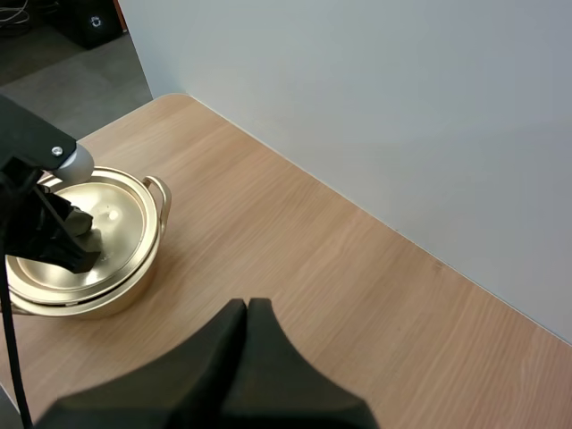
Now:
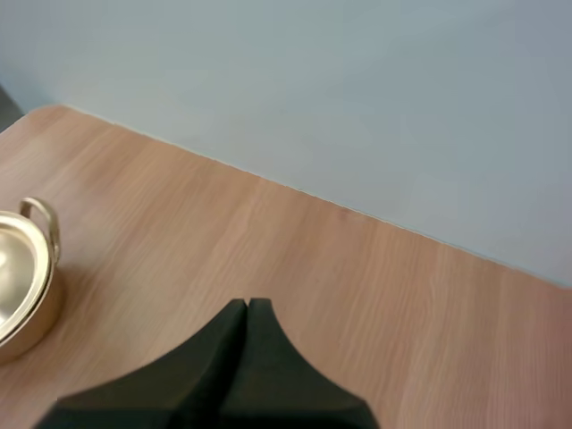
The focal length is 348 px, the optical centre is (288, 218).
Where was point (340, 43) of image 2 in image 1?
[503, 104]
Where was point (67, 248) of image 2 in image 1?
[170, 229]
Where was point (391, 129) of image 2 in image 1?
[527, 199]
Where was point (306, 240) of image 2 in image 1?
[393, 283]
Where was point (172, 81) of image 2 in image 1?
[305, 99]
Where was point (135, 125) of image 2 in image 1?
[251, 129]
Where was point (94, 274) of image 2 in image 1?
[187, 260]
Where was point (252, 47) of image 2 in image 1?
[403, 87]
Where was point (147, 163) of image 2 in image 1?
[254, 166]
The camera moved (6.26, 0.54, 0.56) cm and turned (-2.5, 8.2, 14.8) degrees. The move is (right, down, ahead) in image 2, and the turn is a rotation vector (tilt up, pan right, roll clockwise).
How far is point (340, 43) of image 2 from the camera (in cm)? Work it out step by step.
Same point in image 1: (503, 104)
Lens distortion: small
With the camera's turn undone = (503, 104) rotated by (2.5, -8.2, -14.8) degrees = (408, 53)
Disparity in x = 408 - 340 = 68 px
Pixels from centre = 408 - 288 = 120 px
Depth = (focal length · move right - pixels from centre · move ahead) / disparity = (348 · 6.26 - 120 · 0.56) / 68 = (2178.48 - 67.2) / 68 = 2111.28 / 68 = 31.0 cm
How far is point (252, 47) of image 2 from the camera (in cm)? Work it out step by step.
Same point in image 1: (403, 87)
Lens distortion: small
With the camera's turn undone = (403, 87) rotated by (2.5, -8.2, -14.8) degrees = (314, 55)
Disparity in x = 314 - 252 = 62 px
Pixels from centre = 314 - 288 = 26 px
Depth = (focal length · move right - pixels from centre · move ahead) / disparity = (348 · 6.26 - 26 · 0.56) / 62 = (2178.48 - 14.56) / 62 = 2163.92 / 62 = 34.9 cm
